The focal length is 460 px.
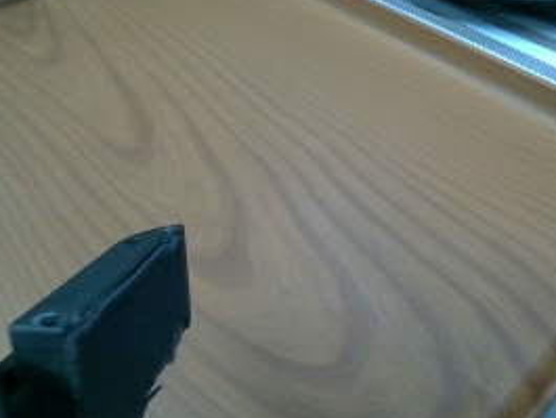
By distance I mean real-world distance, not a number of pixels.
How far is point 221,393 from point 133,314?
0.070 meters

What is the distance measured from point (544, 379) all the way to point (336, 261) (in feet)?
0.229

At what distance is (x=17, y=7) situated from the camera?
302 millimetres

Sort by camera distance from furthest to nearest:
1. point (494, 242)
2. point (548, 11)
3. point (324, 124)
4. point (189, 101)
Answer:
1. point (548, 11)
2. point (189, 101)
3. point (324, 124)
4. point (494, 242)

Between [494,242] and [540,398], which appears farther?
[494,242]

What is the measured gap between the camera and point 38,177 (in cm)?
19.8

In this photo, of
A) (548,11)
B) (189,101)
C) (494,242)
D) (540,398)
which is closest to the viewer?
(540,398)

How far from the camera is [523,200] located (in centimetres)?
15.4

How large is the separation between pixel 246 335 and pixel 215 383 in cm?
1.6

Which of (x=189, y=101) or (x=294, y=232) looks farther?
(x=189, y=101)

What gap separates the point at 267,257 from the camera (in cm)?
15.6

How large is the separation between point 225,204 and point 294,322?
56 millimetres

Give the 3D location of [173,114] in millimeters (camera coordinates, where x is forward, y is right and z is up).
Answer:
(213, -46, 42)

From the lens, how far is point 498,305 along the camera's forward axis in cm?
13.0

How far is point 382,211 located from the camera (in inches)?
6.33

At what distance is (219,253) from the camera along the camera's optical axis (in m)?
0.160

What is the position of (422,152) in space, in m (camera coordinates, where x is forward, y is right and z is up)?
(0.176, 0.058, 0.023)

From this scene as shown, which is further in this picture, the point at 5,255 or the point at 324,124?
the point at 324,124

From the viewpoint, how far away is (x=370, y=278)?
144 millimetres

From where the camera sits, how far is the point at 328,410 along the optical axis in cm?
12.0

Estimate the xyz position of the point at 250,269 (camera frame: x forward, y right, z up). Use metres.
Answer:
(0.153, -0.008, -0.020)

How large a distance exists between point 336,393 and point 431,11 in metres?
0.220

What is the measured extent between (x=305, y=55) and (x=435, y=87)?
68 mm
